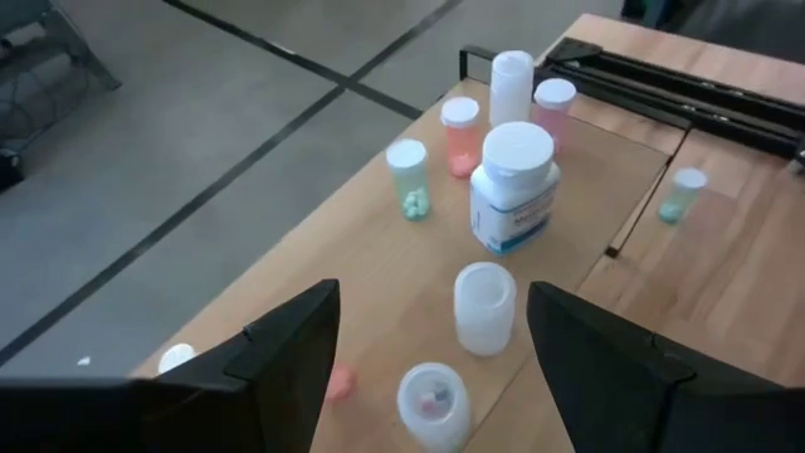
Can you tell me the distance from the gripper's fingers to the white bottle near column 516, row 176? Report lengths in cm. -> 13.5
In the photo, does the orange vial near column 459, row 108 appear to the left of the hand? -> no
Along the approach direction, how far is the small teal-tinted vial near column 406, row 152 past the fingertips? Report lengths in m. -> 0.177
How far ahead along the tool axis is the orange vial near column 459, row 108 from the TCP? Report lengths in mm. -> 205
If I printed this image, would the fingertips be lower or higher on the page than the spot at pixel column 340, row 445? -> higher
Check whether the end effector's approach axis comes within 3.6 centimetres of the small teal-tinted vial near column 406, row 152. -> yes
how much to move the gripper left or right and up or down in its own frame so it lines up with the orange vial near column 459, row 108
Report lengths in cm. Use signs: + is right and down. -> 2.8, -3.7
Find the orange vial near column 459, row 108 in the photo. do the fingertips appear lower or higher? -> lower
